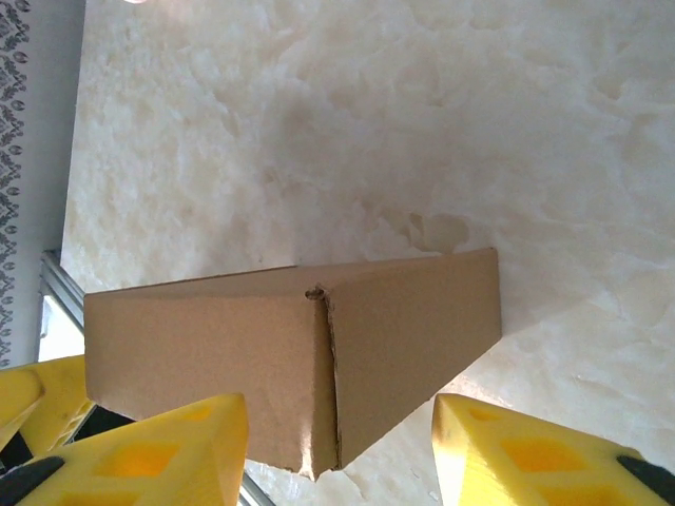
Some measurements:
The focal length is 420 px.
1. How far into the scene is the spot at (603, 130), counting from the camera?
The camera is 0.195 meters from the spot at (603, 130).
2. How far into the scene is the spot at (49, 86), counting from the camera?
The camera is 0.548 meters from the spot at (49, 86).
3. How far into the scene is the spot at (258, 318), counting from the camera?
The camera is 0.123 meters from the spot at (258, 318).
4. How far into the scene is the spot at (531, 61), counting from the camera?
The camera is 0.210 meters from the spot at (531, 61).
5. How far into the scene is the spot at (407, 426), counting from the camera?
The camera is 0.274 meters from the spot at (407, 426).
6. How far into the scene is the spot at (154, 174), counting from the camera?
The camera is 0.431 meters from the spot at (154, 174).
